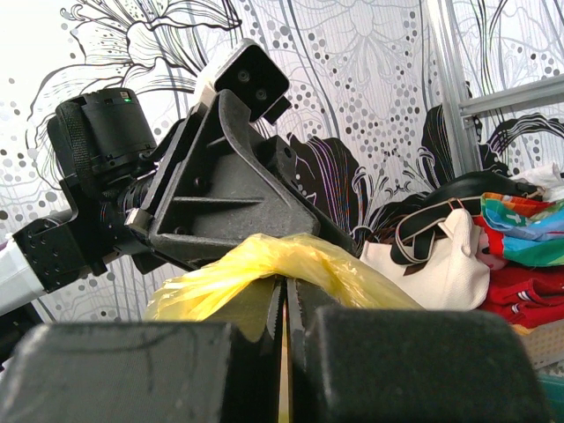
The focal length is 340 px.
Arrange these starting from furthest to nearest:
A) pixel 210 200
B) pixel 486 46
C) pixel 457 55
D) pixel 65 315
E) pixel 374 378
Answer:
pixel 457 55 → pixel 486 46 → pixel 65 315 → pixel 210 200 → pixel 374 378

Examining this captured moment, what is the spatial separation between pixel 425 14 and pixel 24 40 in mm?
795

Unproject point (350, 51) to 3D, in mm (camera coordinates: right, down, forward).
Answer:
(143, -352, 726)

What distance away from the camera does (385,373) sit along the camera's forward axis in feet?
0.102

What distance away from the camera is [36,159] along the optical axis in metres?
0.595

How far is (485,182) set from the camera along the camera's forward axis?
26.07 inches

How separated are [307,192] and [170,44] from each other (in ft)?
1.287

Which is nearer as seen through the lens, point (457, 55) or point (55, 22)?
point (55, 22)

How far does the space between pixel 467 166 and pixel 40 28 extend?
91.0 cm

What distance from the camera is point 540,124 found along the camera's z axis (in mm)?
643

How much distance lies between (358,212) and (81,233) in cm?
61.4

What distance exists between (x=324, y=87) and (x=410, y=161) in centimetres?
26.9

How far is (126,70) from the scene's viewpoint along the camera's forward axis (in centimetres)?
61.9

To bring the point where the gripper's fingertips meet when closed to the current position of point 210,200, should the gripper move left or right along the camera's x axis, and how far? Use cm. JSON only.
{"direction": "left", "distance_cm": 3.7}

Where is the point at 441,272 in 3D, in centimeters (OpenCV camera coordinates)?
(27.3, 9.8, 59.0)

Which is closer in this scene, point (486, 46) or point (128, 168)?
point (128, 168)

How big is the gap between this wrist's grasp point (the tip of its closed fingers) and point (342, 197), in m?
0.639

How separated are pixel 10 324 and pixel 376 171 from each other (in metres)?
0.700

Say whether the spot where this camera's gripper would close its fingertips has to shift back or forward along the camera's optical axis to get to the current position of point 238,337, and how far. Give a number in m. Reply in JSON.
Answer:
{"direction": "back", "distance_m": 0.110}

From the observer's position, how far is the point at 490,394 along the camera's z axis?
0.098 feet

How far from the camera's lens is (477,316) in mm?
35

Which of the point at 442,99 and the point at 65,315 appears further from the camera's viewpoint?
the point at 442,99

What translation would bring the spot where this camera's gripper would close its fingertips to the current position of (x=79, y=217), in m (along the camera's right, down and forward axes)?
(-0.162, -0.018, 0.121)

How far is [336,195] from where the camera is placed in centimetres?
76.7

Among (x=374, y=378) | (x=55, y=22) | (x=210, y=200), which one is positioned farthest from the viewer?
(x=55, y=22)

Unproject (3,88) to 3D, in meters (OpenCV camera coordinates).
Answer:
(-0.472, -0.215, 0.570)

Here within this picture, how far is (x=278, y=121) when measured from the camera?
27.84 inches
